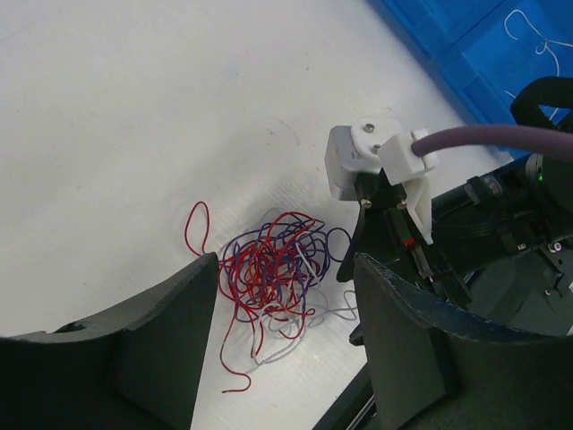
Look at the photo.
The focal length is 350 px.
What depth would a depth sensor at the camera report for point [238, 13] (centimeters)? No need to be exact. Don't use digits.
Thirty-six centimetres
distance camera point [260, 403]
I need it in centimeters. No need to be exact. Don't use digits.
Thirty-two centimetres
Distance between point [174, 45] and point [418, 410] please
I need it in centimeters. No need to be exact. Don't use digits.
Thirty-seven centimetres
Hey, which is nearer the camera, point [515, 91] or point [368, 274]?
Point [368, 274]
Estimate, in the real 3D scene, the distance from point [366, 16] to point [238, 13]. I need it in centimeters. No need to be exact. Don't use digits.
Fifteen centimetres
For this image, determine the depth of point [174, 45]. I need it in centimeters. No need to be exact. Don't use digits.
Thirty-four centimetres
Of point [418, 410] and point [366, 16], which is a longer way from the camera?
Point [366, 16]
